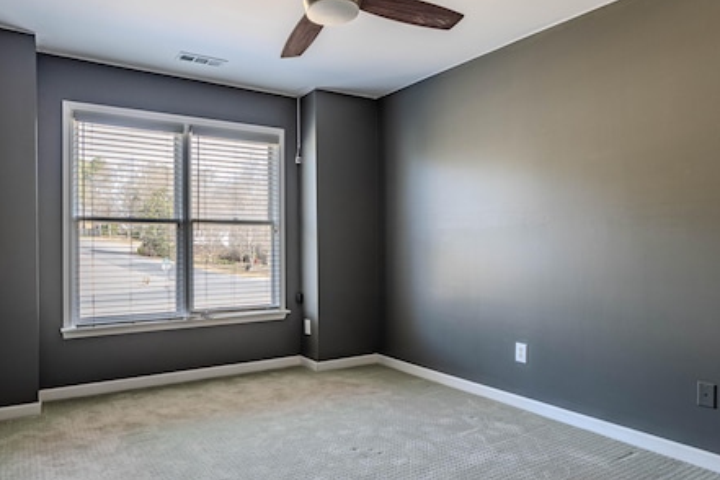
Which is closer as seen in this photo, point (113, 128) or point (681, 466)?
point (681, 466)

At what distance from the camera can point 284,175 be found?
4492 millimetres

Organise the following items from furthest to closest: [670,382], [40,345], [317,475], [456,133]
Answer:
1. [456,133]
2. [40,345]
3. [670,382]
4. [317,475]

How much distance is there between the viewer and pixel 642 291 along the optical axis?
2.89 m

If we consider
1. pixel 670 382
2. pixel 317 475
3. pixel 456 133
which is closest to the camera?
pixel 317 475

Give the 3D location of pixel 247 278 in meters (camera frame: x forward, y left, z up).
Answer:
(4.27, 1.00, -0.34)

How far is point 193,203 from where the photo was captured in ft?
13.0

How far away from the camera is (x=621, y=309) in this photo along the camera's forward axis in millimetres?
2974

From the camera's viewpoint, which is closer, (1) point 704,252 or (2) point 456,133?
(1) point 704,252

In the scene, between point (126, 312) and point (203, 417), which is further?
point (126, 312)

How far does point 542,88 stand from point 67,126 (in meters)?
3.28

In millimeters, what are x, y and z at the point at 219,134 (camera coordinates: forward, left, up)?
(4121, 1197, 886)

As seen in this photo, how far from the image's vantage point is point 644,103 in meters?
2.90

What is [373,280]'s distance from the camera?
470cm

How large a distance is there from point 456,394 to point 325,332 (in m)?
1.23

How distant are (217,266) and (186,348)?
714 mm

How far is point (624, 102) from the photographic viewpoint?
2.99 meters

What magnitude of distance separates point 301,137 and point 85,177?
6.14ft

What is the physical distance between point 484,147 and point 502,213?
0.51 meters

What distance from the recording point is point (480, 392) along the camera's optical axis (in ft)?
12.2

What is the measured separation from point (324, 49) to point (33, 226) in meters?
2.29

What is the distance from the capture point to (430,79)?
13.7 feet

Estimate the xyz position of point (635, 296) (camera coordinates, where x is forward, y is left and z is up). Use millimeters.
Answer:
(2914, -1493, -313)
